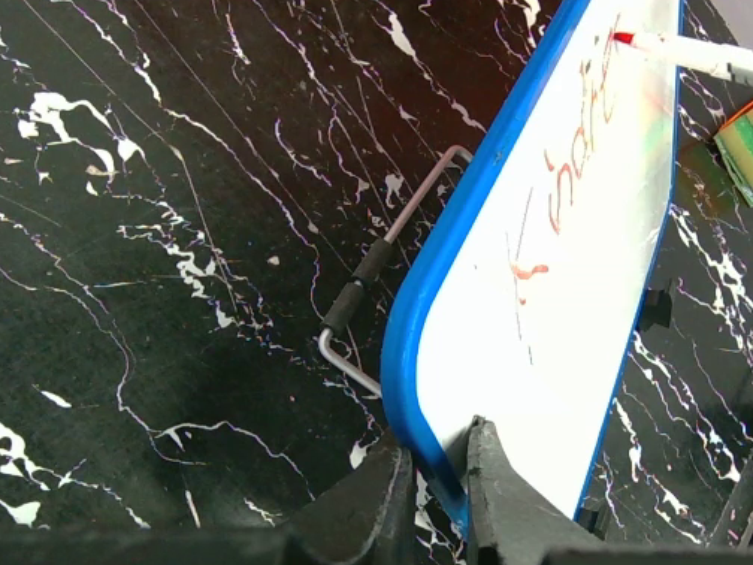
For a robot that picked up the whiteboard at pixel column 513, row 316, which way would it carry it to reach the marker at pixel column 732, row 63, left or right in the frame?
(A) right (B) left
(A)
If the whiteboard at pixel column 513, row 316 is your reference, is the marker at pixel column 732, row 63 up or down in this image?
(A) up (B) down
(A)
